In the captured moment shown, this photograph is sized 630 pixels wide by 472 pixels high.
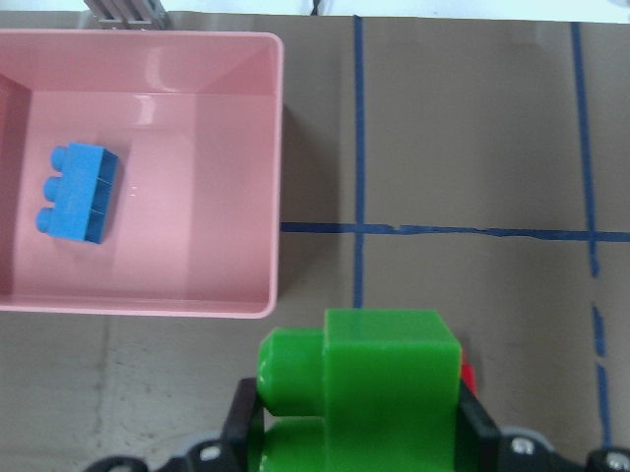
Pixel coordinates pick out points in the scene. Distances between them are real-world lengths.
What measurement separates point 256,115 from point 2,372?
367mm

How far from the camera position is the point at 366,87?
0.484 metres

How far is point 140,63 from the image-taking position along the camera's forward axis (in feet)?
1.357

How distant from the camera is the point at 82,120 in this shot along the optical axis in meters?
0.478

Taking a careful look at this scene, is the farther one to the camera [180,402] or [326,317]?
[180,402]

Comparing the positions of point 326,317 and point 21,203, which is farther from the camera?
point 21,203

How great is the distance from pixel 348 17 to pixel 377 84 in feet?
0.272

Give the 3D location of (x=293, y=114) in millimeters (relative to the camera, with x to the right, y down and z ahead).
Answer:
(-24, -128, 482)

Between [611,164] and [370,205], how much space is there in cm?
24.9

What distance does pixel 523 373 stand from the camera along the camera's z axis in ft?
1.442

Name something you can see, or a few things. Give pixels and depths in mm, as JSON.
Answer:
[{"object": "green block", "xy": [380, 380], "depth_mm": 127}]

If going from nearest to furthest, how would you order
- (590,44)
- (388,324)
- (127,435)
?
(388,324)
(127,435)
(590,44)

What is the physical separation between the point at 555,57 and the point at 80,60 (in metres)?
0.472

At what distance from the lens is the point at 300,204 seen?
1.538ft

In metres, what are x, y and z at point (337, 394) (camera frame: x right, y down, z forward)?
(0.006, 0.044, 0.127)

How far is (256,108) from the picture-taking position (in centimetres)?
47.5

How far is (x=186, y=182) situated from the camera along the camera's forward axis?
47.4 centimetres

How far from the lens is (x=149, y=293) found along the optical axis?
0.461 meters
